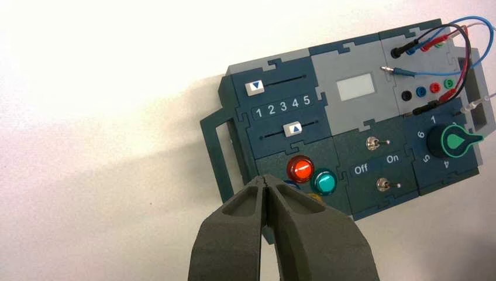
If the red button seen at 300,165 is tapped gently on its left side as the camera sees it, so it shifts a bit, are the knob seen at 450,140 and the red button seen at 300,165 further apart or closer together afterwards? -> Closer together
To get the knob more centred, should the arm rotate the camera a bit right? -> Yes
